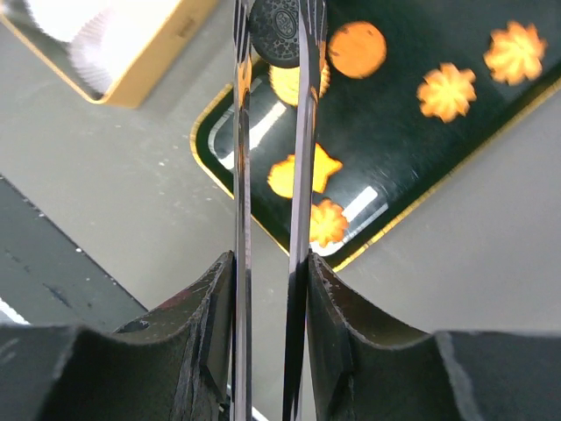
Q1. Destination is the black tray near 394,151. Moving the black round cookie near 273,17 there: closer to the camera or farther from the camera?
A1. Farther.

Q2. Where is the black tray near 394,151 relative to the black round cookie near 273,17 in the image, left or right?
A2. Right.

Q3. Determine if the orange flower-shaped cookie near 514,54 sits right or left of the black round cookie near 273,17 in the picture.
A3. Right.

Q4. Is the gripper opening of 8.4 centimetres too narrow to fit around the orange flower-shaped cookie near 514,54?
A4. No.

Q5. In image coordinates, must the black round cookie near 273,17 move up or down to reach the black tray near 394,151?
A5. Down.

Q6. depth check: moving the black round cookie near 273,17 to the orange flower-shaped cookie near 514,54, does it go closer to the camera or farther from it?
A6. Farther.

